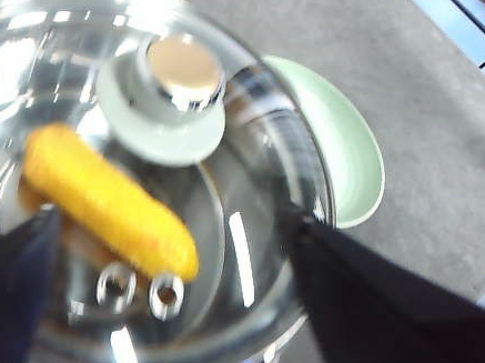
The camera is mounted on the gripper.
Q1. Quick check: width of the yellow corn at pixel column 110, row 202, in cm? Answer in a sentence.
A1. The span of the yellow corn at pixel column 110, row 202 from edge to edge is 3.9 centimetres.

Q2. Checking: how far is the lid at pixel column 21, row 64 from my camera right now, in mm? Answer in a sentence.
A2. The lid at pixel column 21, row 64 lies at roughly 307 millimetres from the camera.

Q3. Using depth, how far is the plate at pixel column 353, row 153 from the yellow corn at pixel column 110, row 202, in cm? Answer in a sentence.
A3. The vector from the plate at pixel column 353, row 153 to the yellow corn at pixel column 110, row 202 has a length of 35.1 centimetres.

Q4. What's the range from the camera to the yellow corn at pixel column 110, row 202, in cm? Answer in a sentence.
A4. From the lens, the yellow corn at pixel column 110, row 202 is about 28.5 centimetres away.

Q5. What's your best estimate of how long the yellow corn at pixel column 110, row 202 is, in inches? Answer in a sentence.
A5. The longest side of the yellow corn at pixel column 110, row 202 is approximately 5.0 inches.

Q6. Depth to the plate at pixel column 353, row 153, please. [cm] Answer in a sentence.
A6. In this image, the depth of the plate at pixel column 353, row 153 is roughly 54.9 centimetres.

